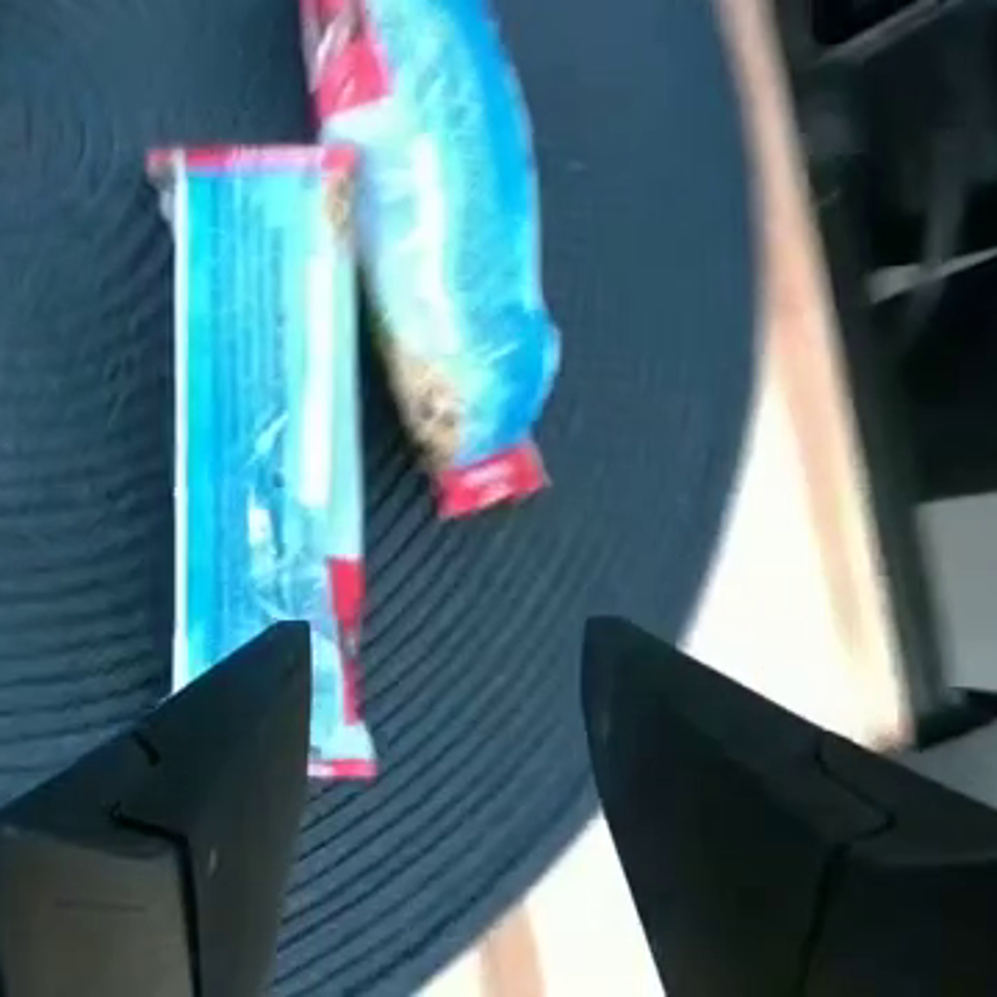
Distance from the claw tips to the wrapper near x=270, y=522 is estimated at 6 cm.
